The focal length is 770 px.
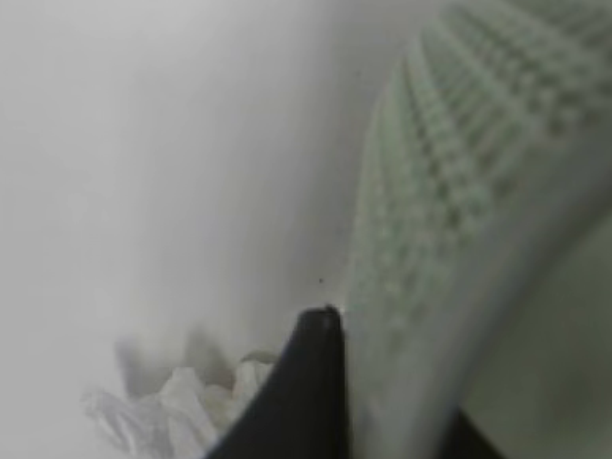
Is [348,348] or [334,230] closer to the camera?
[348,348]

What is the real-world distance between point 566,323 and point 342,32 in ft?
0.323

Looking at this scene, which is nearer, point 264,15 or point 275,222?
point 264,15

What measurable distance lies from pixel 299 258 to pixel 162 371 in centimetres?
6.0

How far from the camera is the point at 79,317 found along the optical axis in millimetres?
251

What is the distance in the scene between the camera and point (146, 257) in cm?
24.2

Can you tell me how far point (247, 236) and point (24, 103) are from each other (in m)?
0.074

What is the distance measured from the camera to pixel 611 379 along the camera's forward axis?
0.587 feet

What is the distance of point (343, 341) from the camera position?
0.107 meters

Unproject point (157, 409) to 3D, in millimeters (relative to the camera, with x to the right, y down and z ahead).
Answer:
(-42, 51, 228)

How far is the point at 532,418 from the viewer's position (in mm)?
178

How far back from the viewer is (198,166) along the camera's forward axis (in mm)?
230

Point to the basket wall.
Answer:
[538, 64]

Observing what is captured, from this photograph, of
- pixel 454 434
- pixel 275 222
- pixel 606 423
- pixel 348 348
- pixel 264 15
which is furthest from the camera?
pixel 275 222

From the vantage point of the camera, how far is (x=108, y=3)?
0.211 metres

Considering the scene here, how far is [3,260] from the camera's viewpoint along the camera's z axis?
0.243 meters

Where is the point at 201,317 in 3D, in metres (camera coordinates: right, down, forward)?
(-0.033, 0.028, 0.250)
